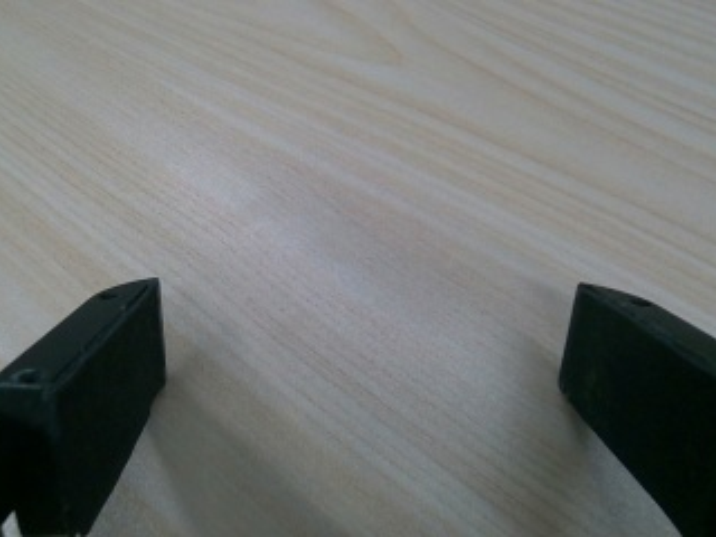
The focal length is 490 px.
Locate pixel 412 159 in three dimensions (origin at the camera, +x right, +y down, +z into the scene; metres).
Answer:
(0.014, -0.029, 0.132)

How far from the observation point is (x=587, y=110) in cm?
14.6

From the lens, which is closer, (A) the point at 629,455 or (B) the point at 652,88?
(A) the point at 629,455

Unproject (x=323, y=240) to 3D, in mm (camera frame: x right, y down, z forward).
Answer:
(-9, -7, 118)

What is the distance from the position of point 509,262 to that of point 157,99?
10.7 cm

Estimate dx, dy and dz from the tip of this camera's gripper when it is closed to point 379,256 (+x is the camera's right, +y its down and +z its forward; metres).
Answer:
(0.006, -0.009, 0.004)

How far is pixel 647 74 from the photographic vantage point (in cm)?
15.5

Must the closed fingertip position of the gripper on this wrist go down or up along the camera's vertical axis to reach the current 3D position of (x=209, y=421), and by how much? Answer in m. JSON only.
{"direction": "down", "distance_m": 0.025}

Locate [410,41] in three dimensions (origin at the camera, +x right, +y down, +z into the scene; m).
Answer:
(0.016, -0.072, 0.156)

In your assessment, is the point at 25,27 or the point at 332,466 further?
the point at 25,27

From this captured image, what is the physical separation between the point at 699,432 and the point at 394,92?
112 mm

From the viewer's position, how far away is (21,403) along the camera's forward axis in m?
0.052

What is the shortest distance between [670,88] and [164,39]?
0.510ft

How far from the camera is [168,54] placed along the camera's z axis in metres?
0.145

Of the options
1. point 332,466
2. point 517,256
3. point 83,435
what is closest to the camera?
point 83,435

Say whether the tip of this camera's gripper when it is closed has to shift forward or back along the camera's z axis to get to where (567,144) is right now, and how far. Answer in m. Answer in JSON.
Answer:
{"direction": "forward", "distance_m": 0.027}

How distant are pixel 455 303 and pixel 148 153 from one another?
0.291ft

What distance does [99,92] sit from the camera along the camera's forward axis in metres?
0.136

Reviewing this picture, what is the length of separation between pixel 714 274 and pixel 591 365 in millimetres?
61

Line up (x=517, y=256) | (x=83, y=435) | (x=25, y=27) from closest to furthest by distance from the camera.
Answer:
(x=83, y=435), (x=517, y=256), (x=25, y=27)

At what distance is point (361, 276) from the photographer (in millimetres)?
114

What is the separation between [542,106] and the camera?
14.6 centimetres

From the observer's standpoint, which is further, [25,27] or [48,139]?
[25,27]

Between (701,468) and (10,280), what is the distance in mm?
133

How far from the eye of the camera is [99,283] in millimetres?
108

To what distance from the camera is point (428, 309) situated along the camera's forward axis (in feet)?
0.366

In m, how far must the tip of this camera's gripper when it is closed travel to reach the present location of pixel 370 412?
0.027
